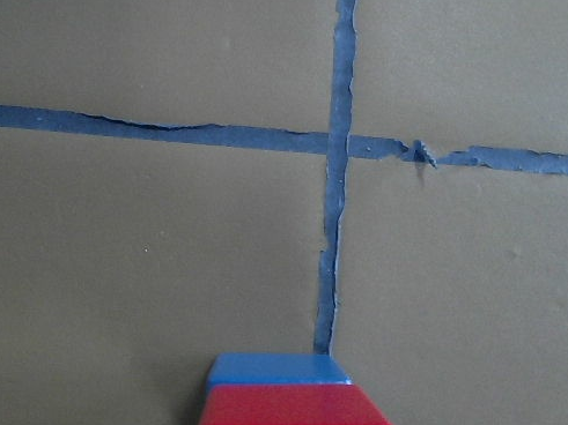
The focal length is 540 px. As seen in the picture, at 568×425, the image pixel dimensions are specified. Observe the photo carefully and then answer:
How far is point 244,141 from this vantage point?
0.778ft

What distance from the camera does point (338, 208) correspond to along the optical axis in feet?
0.780

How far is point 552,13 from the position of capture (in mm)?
250

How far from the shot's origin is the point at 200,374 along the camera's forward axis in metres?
0.229

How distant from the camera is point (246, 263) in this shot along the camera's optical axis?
233 mm

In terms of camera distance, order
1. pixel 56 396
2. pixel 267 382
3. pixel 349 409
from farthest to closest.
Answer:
pixel 56 396 → pixel 267 382 → pixel 349 409

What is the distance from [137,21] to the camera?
0.237m

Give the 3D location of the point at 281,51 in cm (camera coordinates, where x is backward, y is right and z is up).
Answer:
(-24.1, -0.1, 7.3)

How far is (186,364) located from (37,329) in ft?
0.215

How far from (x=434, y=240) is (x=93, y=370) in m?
0.157

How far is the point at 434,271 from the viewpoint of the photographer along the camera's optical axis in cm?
23.9

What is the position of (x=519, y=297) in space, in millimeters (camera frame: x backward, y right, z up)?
(-241, 102, -37)

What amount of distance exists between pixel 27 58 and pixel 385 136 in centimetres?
16.4

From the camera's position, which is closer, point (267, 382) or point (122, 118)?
point (267, 382)

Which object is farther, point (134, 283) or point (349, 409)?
point (134, 283)

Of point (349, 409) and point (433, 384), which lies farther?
point (433, 384)

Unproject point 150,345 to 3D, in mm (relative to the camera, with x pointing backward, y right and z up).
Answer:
(-228, -57, -57)

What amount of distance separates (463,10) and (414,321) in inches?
5.58

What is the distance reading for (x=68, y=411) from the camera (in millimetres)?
224

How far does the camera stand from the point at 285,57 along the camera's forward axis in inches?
9.48

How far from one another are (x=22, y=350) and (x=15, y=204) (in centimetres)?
6.3

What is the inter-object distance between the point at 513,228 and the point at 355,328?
0.270 ft

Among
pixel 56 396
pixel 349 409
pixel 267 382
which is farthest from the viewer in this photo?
pixel 56 396
